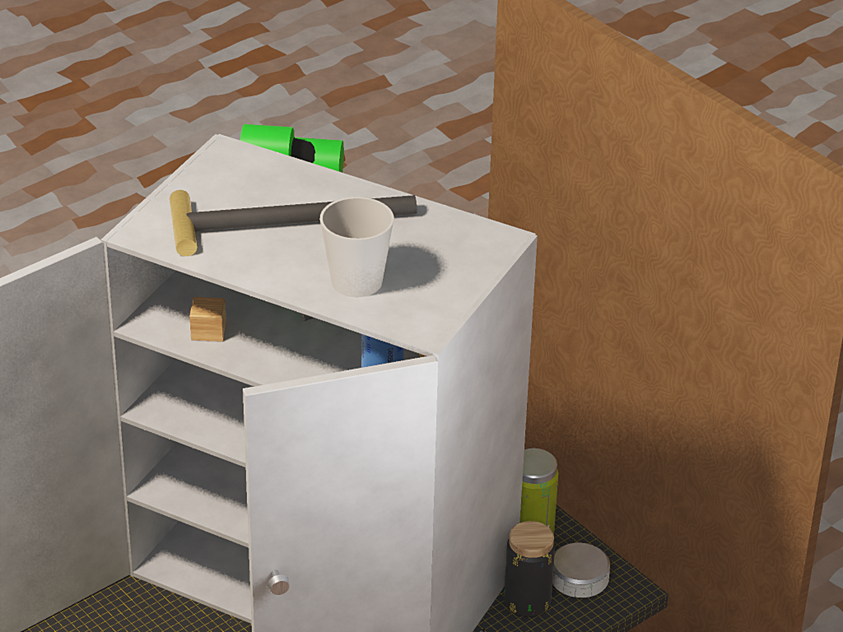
<question>Would you mind estimating how wide the jar at (529, 569) is?</question>
<answer>around 0.07 metres</answer>
<question>how wide is the can at (580, 570), more than 0.1 metres?</question>
<answer>nope</answer>
<question>Check whether the cube at (207, 318) measures more than 0.035 metres from side to side.</question>
<answer>yep</answer>
